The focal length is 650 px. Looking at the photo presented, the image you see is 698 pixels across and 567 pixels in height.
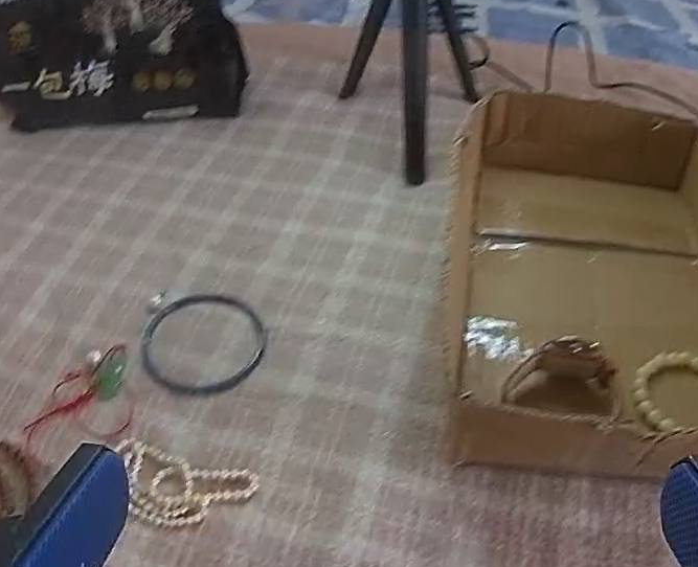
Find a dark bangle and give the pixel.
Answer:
(204, 344)

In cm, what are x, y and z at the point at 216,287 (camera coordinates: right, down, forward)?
(-8.2, 0.3, 39.0)

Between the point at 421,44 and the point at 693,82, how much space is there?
338mm

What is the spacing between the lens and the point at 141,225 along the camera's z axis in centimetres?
43.6

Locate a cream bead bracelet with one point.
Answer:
[689,389]

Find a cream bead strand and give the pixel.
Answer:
[188,491]

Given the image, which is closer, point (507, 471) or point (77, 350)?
point (507, 471)

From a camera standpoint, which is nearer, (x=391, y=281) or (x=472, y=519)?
(x=472, y=519)

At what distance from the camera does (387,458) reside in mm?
304

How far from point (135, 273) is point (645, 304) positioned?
0.319m

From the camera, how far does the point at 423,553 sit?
26.9cm

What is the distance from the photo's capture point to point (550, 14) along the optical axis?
2.438 feet

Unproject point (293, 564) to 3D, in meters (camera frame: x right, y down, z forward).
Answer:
(-0.026, 0.125, 0.267)

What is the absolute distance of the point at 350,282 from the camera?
38.9cm

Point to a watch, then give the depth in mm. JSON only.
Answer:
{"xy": [568, 368], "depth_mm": 308}

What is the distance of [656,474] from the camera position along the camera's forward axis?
26.6 centimetres

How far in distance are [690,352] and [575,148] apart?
178 mm

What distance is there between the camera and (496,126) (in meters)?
0.443

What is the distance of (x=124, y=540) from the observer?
275 mm

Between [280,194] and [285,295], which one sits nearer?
[285,295]

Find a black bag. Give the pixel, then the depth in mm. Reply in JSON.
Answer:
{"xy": [113, 54], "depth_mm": 496}

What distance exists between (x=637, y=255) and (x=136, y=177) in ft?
1.208
